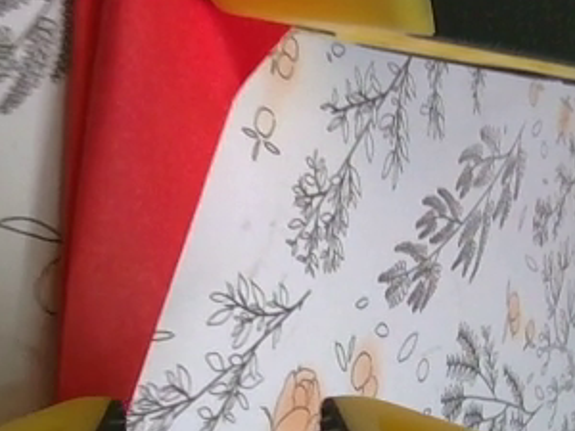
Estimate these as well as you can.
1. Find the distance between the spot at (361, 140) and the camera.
16.6cm
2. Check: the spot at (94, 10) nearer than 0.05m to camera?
Nope
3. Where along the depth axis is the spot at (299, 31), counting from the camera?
14.5cm
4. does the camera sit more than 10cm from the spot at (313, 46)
Yep
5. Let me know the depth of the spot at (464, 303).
21.9cm
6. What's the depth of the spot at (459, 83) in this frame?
21.1cm
